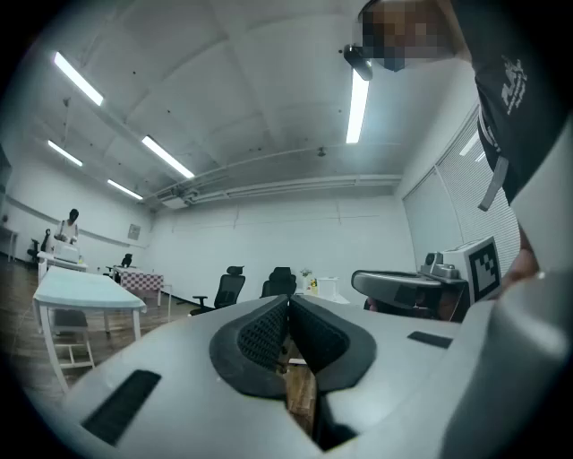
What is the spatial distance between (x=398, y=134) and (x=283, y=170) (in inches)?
107.58

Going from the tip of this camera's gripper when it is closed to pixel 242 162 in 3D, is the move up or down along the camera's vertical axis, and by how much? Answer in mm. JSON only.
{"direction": "up", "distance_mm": 1327}

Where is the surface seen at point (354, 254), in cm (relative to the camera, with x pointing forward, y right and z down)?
(246.8, 133.1, 48.4)

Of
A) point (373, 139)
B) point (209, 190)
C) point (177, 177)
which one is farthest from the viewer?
point (209, 190)

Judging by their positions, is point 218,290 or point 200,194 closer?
point 218,290

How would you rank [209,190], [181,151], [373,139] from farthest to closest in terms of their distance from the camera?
[209,190] → [181,151] → [373,139]

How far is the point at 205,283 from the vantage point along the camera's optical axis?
297.0cm

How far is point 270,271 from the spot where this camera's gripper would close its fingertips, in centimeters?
278.9

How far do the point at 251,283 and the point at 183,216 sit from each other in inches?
127.37

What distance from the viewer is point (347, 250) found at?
8.278 ft

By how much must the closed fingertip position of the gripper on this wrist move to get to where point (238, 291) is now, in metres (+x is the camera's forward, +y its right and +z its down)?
(1.747, -0.736, 0.881)

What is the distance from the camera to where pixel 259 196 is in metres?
3.37

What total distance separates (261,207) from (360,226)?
2283 mm

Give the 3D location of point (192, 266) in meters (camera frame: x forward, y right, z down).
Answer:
(3.191, -2.608, 1.021)

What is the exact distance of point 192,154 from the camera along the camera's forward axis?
268.1 cm

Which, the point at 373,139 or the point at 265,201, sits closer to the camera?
the point at 373,139

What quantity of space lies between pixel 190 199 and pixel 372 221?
4589mm

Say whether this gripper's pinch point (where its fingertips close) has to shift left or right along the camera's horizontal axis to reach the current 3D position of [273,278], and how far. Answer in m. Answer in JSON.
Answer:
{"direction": "left", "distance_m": 0.206}

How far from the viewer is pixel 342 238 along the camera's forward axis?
2.62 meters

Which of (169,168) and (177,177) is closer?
(169,168)

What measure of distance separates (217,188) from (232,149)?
1289 mm

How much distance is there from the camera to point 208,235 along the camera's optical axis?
132.50 inches

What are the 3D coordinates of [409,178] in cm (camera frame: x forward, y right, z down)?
(194.6, 231.4, -96.0)

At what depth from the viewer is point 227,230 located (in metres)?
3.27

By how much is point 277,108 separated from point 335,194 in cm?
213.8

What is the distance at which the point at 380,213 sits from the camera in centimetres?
255.9

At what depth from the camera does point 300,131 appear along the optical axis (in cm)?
245.0
